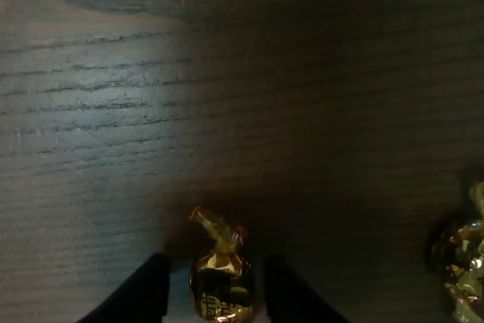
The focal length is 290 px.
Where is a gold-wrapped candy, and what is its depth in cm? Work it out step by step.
Pixel: (220, 277)
Edges: (193, 265), (249, 264)
Size in pixels = √((249 - 193)² + (265 - 264)²) = 56 px
Real size ≈ 1.6 cm
Distance = focal length · real size / size in pixels = 290 · 1.6 / 56 = 8.3 cm
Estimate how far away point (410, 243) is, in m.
0.104
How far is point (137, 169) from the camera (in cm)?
9.3
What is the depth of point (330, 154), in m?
0.094
